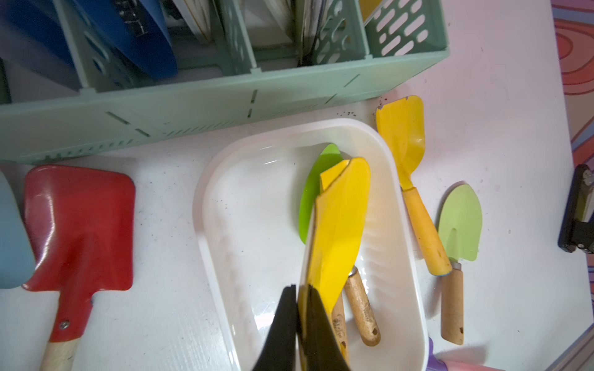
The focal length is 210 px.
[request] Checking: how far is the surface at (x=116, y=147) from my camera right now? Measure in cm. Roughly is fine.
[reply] Approximately 17 cm.
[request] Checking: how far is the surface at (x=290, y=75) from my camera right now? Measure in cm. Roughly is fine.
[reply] Approximately 13 cm.
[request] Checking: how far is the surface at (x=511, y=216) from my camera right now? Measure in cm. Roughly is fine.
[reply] Approximately 33 cm.
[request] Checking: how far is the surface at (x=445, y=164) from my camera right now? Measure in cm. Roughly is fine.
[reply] Approximately 29 cm.
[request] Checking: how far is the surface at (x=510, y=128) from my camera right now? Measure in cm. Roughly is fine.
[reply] Approximately 33 cm.
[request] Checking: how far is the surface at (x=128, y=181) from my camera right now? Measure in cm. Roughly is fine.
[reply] Approximately 16 cm.
